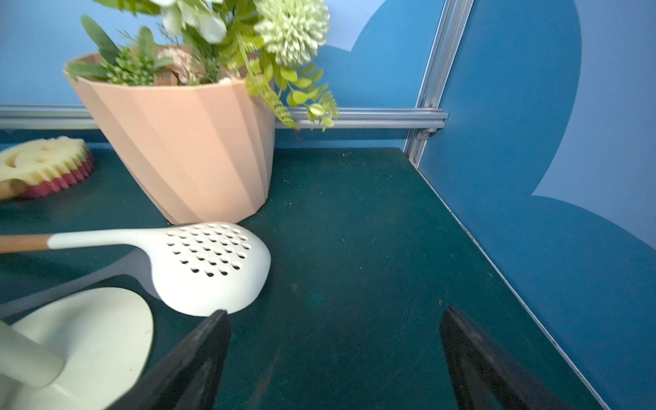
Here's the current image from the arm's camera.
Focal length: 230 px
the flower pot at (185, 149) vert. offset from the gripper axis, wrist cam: 0.8 inches up.
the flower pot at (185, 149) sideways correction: 5.9 inches left.
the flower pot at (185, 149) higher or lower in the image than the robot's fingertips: Higher.
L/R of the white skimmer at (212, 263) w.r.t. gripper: Left.
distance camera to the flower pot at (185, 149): 9.0 inches.
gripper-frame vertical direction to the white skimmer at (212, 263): Down.
